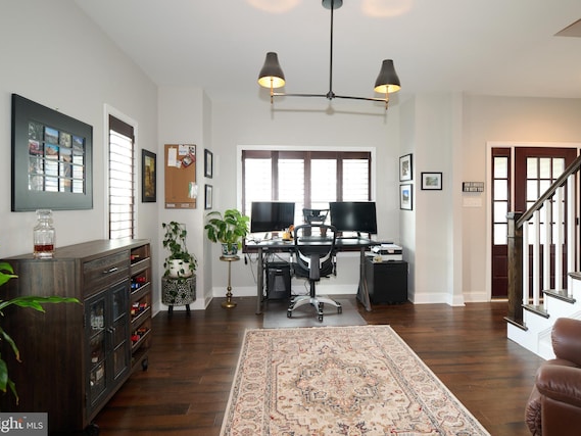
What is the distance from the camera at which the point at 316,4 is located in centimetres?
266

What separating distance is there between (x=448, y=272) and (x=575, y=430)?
341cm

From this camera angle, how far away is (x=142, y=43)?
3317mm

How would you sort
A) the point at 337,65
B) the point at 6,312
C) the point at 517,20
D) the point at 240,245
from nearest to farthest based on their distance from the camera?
1. the point at 6,312
2. the point at 517,20
3. the point at 337,65
4. the point at 240,245

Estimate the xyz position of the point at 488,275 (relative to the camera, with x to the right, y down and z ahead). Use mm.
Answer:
(2793, 806, 4749)

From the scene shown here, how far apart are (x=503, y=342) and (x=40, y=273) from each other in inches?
149

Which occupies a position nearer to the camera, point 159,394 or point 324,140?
point 159,394

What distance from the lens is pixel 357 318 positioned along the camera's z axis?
405 cm

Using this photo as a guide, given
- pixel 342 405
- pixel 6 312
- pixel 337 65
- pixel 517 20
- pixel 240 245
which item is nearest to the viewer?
pixel 6 312

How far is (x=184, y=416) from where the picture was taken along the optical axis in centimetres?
221

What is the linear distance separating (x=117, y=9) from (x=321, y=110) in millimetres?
2971

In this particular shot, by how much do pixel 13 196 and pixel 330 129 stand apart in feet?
13.1

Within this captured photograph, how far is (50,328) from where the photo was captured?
191 cm

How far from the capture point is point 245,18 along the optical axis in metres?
2.87

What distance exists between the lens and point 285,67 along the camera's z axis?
3.85 meters

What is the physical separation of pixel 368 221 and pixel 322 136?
4.77ft

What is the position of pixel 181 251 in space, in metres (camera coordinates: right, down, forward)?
(-1.37, 0.43, 4.40)

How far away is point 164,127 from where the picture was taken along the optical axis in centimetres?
445

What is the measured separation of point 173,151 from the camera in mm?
4427

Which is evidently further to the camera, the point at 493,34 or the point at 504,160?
the point at 504,160

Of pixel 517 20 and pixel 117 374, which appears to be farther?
pixel 517 20

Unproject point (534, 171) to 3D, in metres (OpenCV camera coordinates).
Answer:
(3.47, -0.67, 4.77)

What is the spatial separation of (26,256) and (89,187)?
3.15 feet
